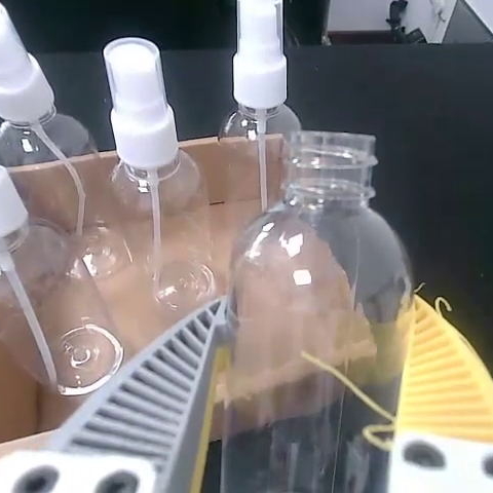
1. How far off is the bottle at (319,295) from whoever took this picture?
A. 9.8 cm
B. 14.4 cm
A. 9.8 cm
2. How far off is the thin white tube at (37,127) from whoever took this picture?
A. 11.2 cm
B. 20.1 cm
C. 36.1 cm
B. 20.1 cm
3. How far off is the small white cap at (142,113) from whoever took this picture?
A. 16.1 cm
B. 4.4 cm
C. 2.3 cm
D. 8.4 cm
A. 16.1 cm
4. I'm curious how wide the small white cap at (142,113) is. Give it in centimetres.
1.8 cm.
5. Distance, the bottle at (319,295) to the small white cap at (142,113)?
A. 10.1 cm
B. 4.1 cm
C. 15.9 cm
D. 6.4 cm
A. 10.1 cm
